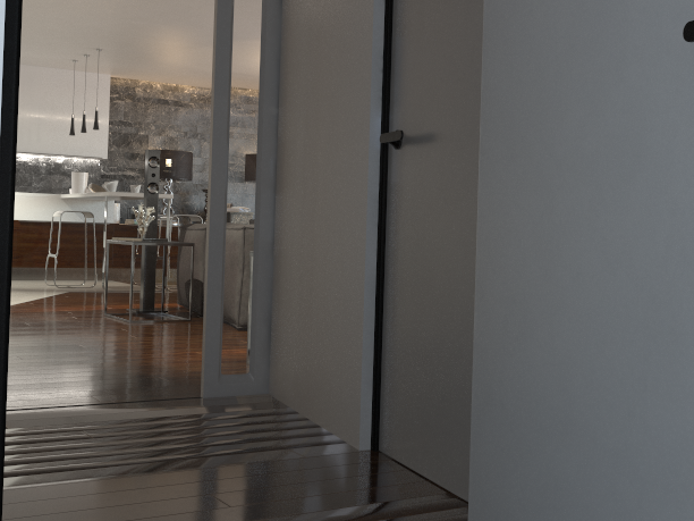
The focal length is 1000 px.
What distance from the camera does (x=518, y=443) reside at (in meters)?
1.84

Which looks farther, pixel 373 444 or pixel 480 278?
pixel 373 444

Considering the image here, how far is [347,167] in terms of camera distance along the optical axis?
330 cm

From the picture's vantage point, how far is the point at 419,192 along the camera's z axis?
2.87 meters

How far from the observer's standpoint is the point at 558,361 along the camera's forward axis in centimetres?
171

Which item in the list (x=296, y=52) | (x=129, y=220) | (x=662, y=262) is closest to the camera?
(x=662, y=262)

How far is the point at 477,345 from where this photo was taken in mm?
1994

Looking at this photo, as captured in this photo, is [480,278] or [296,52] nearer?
[480,278]

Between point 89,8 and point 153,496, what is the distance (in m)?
6.79

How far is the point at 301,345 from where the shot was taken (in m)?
3.75

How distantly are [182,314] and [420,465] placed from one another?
5.16 metres

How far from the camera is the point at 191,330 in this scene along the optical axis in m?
6.61

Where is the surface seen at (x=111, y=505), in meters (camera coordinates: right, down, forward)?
(-0.56, 0.59, 2.48)

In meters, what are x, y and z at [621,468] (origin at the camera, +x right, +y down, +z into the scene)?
(0.43, 0.32, 1.54)

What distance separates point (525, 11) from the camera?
6.02 feet

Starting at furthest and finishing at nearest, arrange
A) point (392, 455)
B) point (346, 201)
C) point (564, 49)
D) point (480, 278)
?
point (346, 201)
point (392, 455)
point (480, 278)
point (564, 49)

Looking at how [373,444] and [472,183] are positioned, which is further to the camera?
[373,444]

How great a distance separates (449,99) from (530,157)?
0.92m

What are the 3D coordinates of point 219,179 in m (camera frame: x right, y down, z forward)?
(-0.51, -0.32, 4.03)

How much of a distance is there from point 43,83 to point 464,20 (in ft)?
33.5

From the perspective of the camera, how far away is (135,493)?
259cm

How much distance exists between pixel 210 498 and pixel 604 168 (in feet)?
4.71

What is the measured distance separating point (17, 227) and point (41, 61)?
1906 millimetres
